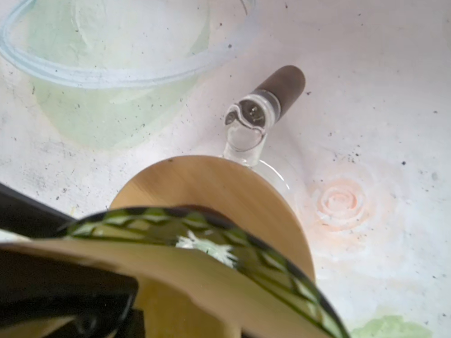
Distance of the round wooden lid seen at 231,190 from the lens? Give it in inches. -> 5.0 inches, roughly.
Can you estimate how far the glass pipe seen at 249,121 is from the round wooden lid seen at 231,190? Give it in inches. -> I'd say 1.3 inches.
